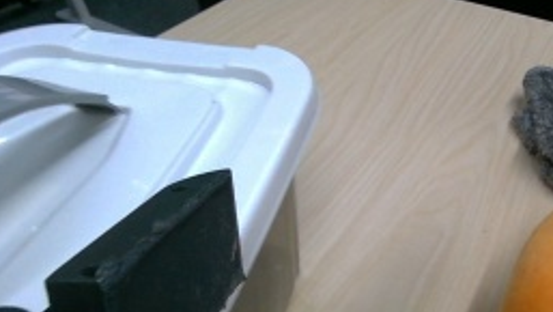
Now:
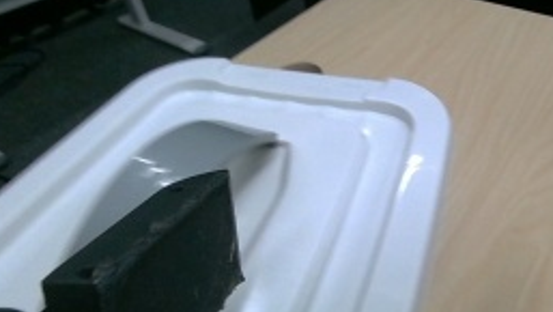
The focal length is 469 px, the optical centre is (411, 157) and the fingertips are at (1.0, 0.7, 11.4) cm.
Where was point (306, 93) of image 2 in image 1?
[166, 60]
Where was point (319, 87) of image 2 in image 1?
[182, 54]
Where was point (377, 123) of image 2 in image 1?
[238, 91]
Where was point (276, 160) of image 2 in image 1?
[114, 126]
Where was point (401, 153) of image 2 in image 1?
[253, 119]
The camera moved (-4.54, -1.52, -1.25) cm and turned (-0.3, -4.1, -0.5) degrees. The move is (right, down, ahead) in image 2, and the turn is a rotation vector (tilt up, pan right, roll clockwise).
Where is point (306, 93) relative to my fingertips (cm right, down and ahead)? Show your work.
In image 1: (166, 60)
Lens distortion: small
With the camera's turn undone = (166, 60) rotated by (0.3, 4.1, 0.5) degrees = (208, 59)
Disparity in x = 208 − 306 = -98 px
Pixels from centre = 208 − 411 = -203 px
Depth = (focal length × move right − pixels from centre × move ahead) / disparity = (469 × (-4.54) − (-203) × (-1.25)) / (-98) = (-2129.26 − 253.75) / (-98) = -2383.01 / (-98) = 24.3 cm
Right of the camera = (x − centre x) × depth / focal length = (306 − 411) × 24.3 / 469 = -5.4 cm
Down from the camera = (y − centre y) × depth / focal length = (93 − 157) × 24.3 / 469 = -3.3 cm
From the fingertips = (right, down, depth) − fingertips = (-5.4, -3.3, 24.3) − (1.0, 0.7, 11.4) = (-6.4, -4.0, 12.9) cm
Would closing now pinch that exact spot? no
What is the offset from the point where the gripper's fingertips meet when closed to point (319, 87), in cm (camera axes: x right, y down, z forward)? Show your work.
In image 1: (182, 54)
Lens distortion: small
With the camera's turn undone = (182, 54) rotated by (0.3, 4.1, 0.5) degrees = (223, 53)
Disparity in x = 223 − 319 = -96 px
Pixels from centre = 223 − 411 = -188 px
Depth = (focal length × move right − pixels from centre × move ahead) / disparity = (469 × (-4.54) − (-188) × (-1.25)) / (-96) = (-2129.26 − 235) / (-96) = -2364.26 / (-96) = 24.6 cm
Right of the camera = (x − centre x) × depth / focal length = (319 − 411) × 24.6 / 469 = -4.8 cm
Down from the camera = (y − centre y) × depth / focal length = (87 − 157) × 24.6 / 469 = -3.7 cm
From the fingertips = (right, down, depth) − fingertips = (-4.8, -3.7, 24.6) − (1.0, 0.7, 11.4) = (-5.8, -4.4, 13.2) cm
Would closing now pinch that exact spot? no
